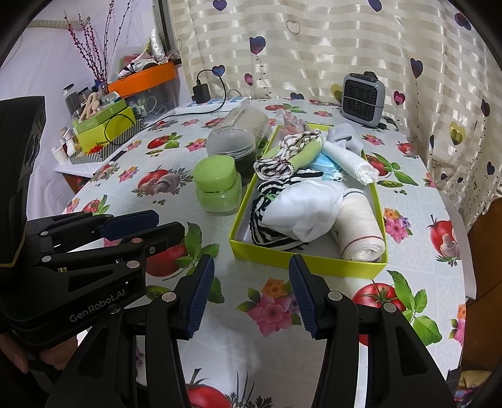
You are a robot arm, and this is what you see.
Of the pair the white cloth located at (306, 208) and the black-and-white striped cloth located at (265, 237), the one farther out is the black-and-white striped cloth.
Measured from the camera, the farther of the green jar located at (216, 179) and the lime-yellow box located at (321, 265) is the green jar.
Edge to edge, the green jar located at (216, 179) spans 0.053 m.
